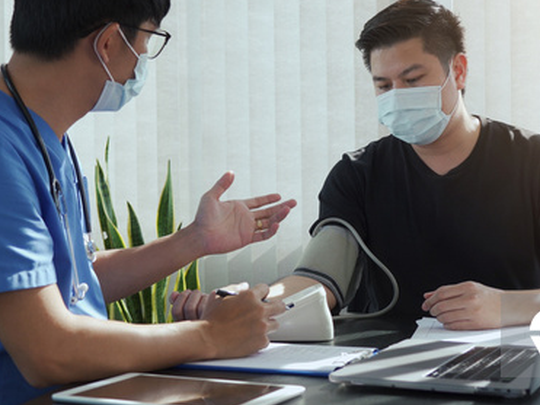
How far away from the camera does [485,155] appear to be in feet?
6.43

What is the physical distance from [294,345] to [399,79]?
856 millimetres

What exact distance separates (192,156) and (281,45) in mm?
492

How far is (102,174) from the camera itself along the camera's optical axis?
275cm

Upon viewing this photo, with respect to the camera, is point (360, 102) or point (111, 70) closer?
point (111, 70)

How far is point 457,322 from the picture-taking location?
1.46 metres

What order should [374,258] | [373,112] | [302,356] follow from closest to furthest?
[302,356]
[374,258]
[373,112]

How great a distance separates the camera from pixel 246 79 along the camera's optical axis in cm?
292

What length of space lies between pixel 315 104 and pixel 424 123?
0.96 m

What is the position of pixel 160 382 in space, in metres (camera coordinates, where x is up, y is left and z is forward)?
(-0.23, 0.14, 1.08)

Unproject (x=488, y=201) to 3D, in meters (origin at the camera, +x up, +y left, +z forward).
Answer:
(0.00, -0.50, 1.93)

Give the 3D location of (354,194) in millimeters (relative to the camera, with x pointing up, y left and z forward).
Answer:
(19, -201, 2018)

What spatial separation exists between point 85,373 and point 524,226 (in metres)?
1.16

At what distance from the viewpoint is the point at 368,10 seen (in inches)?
112

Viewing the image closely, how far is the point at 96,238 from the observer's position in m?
2.97

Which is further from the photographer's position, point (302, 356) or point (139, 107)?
point (139, 107)

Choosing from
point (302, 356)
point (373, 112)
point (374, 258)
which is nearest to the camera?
point (302, 356)

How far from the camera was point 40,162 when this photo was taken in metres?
1.27

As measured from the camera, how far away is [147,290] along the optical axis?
2.67m

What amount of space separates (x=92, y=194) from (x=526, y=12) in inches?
62.4

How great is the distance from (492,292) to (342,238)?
50 cm

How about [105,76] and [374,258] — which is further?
[374,258]

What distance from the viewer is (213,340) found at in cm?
123
